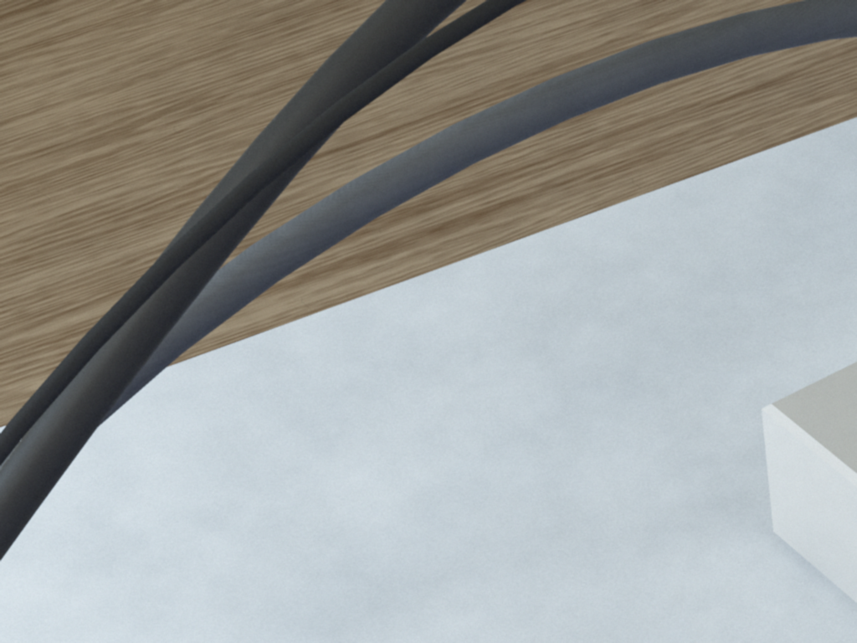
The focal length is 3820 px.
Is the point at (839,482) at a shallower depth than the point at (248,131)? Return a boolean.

True

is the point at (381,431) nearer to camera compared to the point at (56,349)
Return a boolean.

True

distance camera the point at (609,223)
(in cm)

The point at (609,223) sits about 120.2 cm away.

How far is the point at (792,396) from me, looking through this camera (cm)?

That's 104.3 cm.

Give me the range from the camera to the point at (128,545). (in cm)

The depth is 110.4 cm.

